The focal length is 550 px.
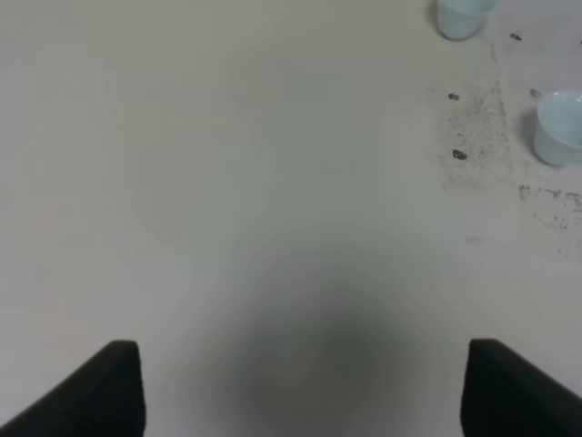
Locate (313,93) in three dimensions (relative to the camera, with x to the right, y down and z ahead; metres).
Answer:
(0.013, -0.100, 0.432)

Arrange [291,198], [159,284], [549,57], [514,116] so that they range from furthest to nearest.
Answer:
1. [549,57]
2. [514,116]
3. [291,198]
4. [159,284]

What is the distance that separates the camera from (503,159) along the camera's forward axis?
0.412m

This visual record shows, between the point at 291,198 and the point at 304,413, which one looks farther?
the point at 291,198

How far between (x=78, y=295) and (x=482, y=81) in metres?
0.346

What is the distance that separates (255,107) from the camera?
41.9 centimetres

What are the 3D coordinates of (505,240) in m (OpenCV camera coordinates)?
(0.141, 0.013, 0.373)

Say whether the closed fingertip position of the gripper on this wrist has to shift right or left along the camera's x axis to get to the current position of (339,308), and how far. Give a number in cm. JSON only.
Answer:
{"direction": "right", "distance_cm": 2.3}

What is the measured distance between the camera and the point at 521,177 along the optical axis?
405 millimetres

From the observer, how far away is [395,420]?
11.94 inches

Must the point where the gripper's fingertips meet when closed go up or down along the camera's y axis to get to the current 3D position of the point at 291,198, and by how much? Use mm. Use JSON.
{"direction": "up", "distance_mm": 47}

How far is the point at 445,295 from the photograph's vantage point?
34.7cm

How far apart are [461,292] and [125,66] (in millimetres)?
299

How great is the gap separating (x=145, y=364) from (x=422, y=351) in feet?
0.810

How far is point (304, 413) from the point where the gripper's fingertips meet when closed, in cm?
19.3

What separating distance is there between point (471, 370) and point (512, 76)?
16.24 inches

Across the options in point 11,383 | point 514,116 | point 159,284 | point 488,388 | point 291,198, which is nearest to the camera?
point 488,388

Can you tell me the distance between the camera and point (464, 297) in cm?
34.7

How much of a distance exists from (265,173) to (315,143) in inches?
1.82

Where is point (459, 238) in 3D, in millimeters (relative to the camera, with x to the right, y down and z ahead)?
(110, 11, 371)

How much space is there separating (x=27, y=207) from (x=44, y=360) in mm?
106

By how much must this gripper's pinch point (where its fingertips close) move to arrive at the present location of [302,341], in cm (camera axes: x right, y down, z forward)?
(0.0, 4.0, 20.0)

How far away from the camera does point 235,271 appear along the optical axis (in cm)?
34.5

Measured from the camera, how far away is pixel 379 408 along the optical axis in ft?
1.006

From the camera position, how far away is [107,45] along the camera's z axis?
17.29 inches

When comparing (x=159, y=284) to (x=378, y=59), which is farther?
(x=378, y=59)

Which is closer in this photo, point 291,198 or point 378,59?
point 291,198
